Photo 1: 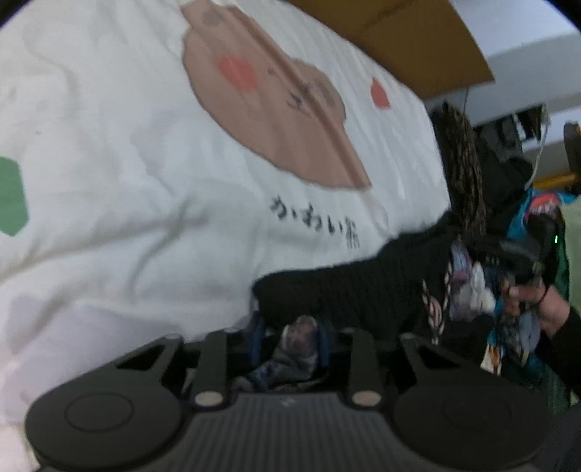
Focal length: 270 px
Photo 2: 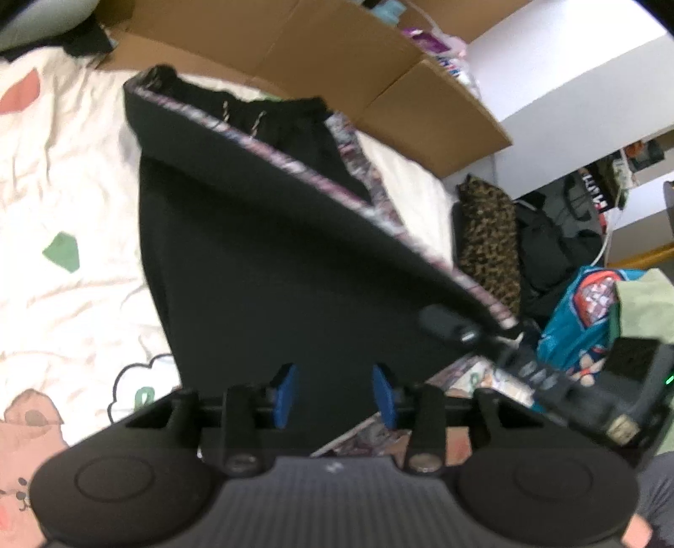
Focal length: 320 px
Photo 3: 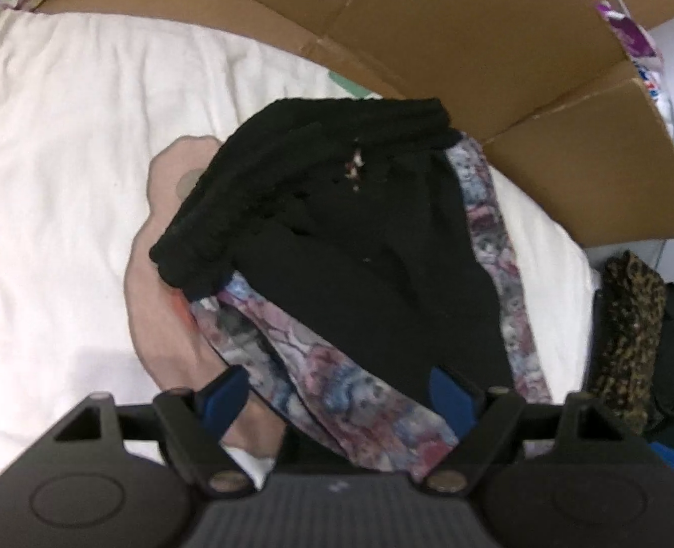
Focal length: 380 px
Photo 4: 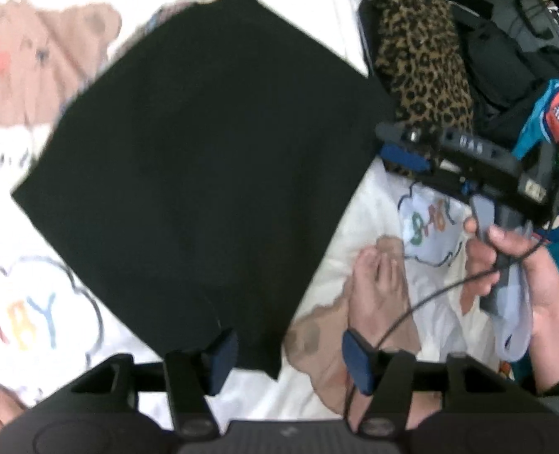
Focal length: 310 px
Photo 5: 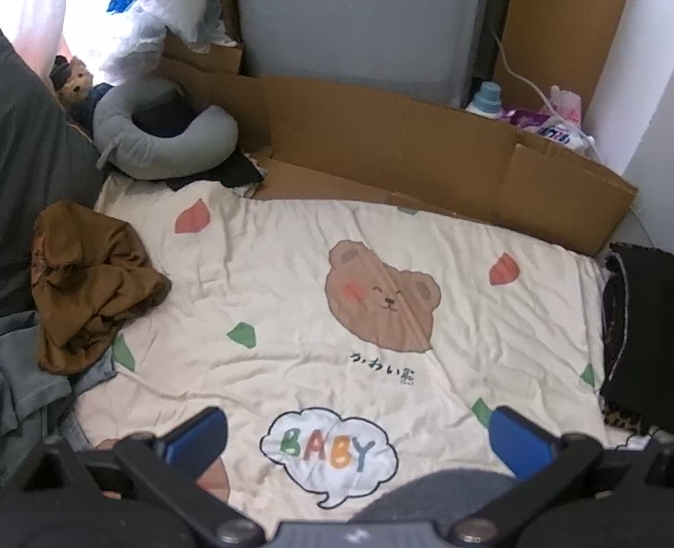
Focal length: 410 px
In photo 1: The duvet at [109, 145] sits 111 millimetres from the camera.
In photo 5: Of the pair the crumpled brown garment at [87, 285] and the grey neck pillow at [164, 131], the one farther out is the grey neck pillow.
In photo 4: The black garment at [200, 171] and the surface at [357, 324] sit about 219 millimetres from each other.
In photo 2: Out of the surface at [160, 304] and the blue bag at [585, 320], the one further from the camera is the blue bag at [585, 320].
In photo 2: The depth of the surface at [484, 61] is 516 millimetres.
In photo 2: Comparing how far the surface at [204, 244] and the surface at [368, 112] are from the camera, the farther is the surface at [368, 112].
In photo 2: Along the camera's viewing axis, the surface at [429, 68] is 376 millimetres out.
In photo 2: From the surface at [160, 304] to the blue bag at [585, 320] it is 794 millimetres.
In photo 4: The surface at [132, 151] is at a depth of 221 millimetres.
